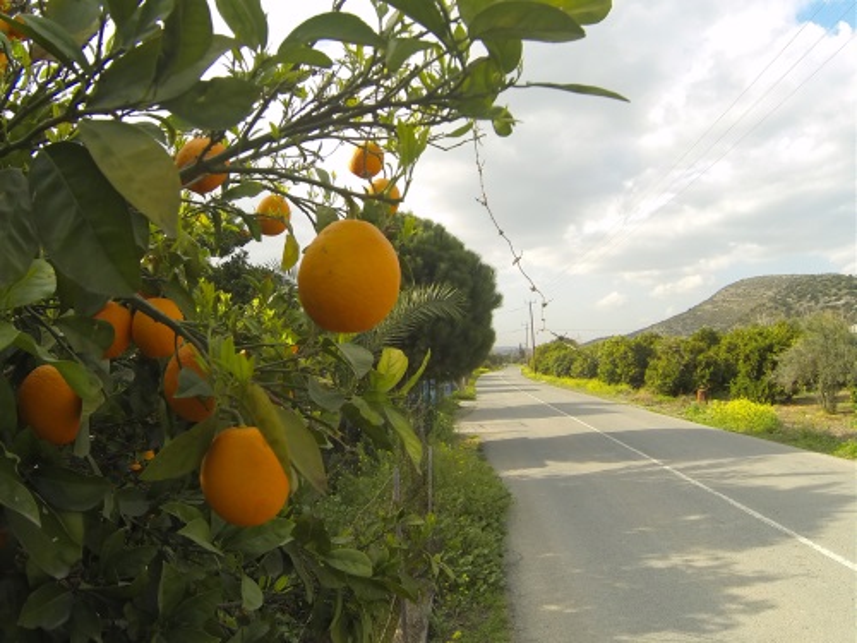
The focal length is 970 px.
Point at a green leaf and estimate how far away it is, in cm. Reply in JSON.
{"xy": [84, 222], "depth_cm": 57.7}
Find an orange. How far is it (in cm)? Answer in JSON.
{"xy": [348, 276], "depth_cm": 72.2}
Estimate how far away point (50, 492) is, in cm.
81.7
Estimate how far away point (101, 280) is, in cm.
57.3
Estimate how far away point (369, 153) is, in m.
1.000
